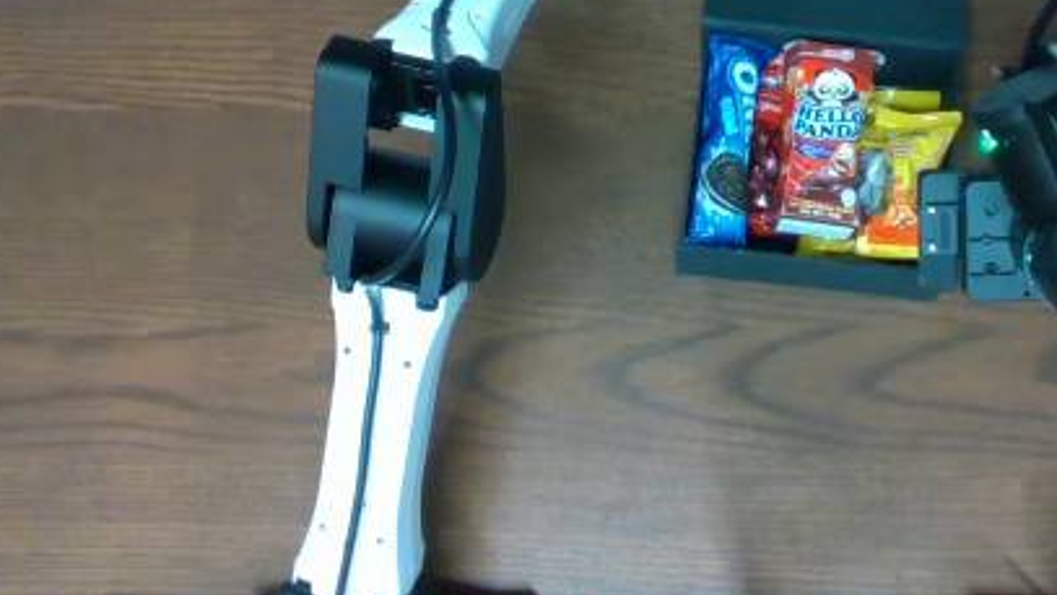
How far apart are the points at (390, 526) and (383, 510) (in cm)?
1.3
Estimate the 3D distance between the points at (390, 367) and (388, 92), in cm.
15.0
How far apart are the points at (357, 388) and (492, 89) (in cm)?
18.8
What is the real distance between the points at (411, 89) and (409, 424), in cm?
19.0
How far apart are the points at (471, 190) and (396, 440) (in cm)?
15.6
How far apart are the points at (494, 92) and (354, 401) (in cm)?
19.3
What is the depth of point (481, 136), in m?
0.597
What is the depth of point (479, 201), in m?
0.620
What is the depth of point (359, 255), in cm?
63.7
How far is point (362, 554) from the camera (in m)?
0.672
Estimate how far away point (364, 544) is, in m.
0.672
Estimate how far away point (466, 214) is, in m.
0.612
